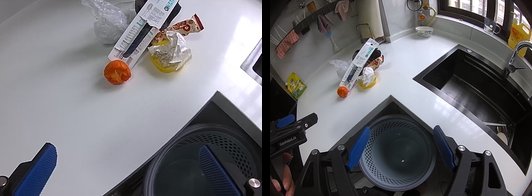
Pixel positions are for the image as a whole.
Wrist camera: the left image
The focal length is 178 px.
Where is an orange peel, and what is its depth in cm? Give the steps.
Position in the image: (117, 73)
Edges: (110, 61), (124, 83)
Span in the image = √((124 - 110)² + (83 - 61)²) = 26 px
True span ≈ 4.5 cm
Distance = focal length · true span / span in the image = 178 · 4.5 / 26 = 30.8 cm
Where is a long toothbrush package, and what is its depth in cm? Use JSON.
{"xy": [148, 23], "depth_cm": 32.1}
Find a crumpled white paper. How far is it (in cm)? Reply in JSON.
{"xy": [170, 49], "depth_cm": 30.3}
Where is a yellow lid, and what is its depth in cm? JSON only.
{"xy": [167, 69], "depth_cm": 31.9}
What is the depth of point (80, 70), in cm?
34.8
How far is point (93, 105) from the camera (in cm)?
30.5
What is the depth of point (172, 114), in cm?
28.6
